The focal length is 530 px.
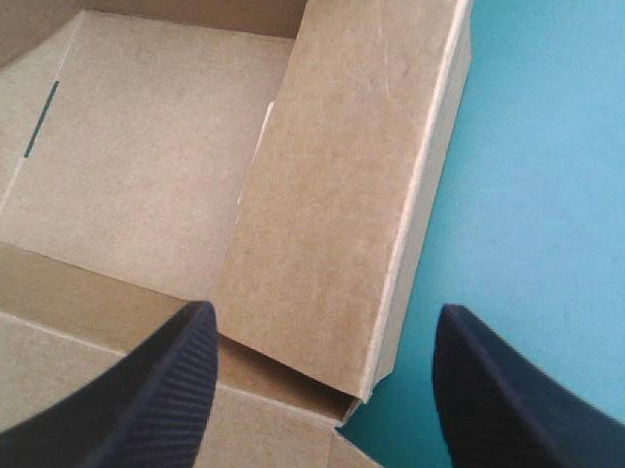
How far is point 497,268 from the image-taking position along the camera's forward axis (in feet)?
0.919

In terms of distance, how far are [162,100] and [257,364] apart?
0.667ft

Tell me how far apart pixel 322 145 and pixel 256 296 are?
0.073 m

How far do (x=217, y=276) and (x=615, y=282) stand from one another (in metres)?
0.214

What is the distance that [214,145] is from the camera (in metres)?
0.337

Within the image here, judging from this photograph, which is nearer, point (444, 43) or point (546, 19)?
point (444, 43)

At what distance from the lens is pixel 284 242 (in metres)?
0.233

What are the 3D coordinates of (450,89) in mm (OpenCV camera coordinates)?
(60, -62, 225)

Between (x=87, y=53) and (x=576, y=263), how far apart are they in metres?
0.346

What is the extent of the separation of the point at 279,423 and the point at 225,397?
0.88 inches

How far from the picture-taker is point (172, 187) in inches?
13.33

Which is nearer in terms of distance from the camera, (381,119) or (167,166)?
(381,119)

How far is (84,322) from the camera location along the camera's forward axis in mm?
247

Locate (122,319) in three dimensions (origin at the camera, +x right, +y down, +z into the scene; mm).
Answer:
(-92, 41, 262)

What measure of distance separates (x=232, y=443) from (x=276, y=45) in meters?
0.242

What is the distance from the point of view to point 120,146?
35.5 cm

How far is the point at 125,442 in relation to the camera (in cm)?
7.2

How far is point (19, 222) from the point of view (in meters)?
0.362

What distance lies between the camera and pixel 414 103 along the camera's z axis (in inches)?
8.06

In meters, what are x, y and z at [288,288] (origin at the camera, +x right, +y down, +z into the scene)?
(-0.010, 0.023, 0.223)

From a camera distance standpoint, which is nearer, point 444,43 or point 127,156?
point 444,43
